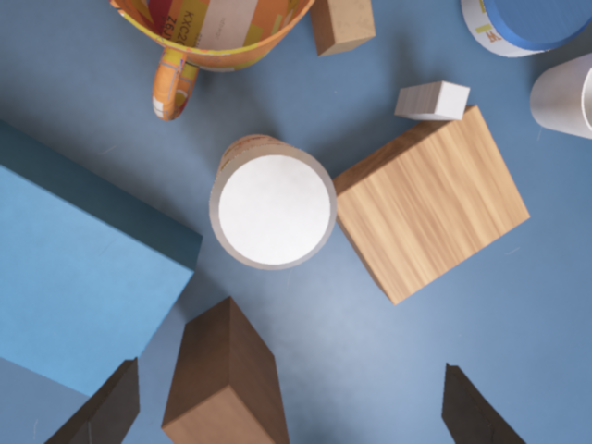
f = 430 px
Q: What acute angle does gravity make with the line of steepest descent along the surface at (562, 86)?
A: 7 deg.
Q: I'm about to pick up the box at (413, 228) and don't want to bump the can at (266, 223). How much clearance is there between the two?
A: 2 centimeters.
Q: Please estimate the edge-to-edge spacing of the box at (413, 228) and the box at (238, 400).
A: 10 centimeters.
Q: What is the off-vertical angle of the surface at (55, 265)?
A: 90 deg.
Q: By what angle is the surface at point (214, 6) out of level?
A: 0 deg.
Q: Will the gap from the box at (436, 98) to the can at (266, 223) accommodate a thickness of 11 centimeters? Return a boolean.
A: False
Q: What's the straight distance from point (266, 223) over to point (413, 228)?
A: 14 centimeters.
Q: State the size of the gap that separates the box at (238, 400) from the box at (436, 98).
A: 18 centimeters.
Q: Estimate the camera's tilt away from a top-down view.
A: 15 deg.
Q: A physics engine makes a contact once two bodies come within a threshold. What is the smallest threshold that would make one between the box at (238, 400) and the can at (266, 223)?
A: 7 centimeters.
